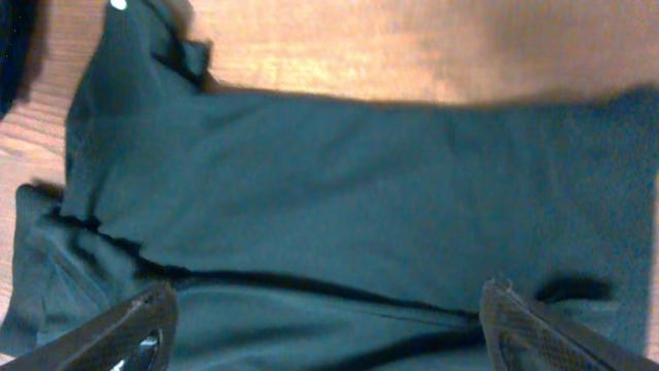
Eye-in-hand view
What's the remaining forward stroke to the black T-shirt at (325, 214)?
18.8cm.
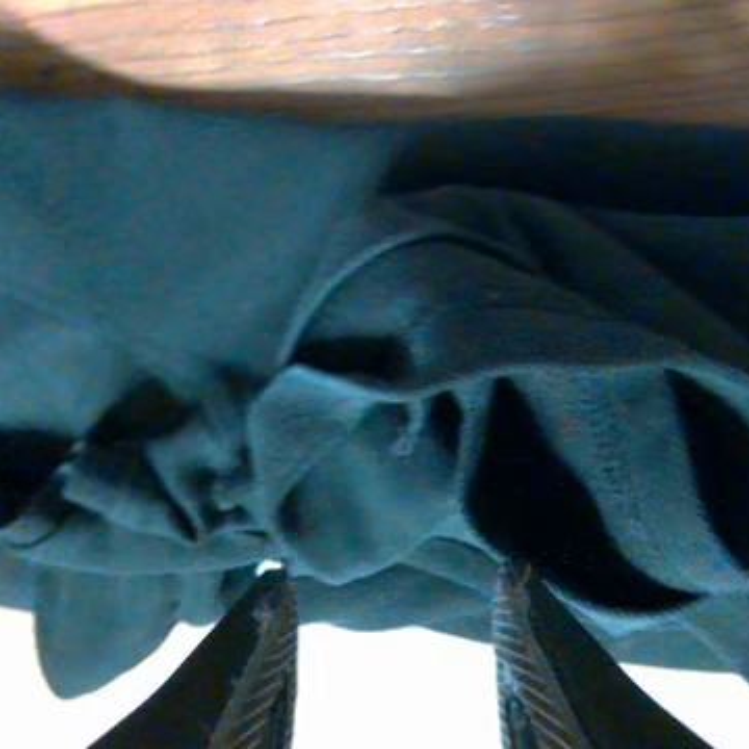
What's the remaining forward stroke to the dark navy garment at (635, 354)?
3.2cm.
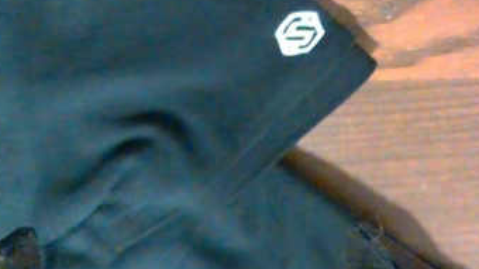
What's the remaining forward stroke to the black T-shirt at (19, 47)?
11.9cm.
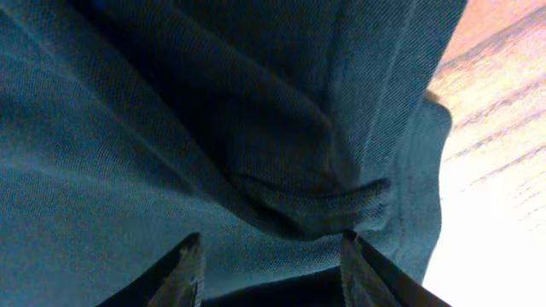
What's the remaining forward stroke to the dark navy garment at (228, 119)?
2.6cm.
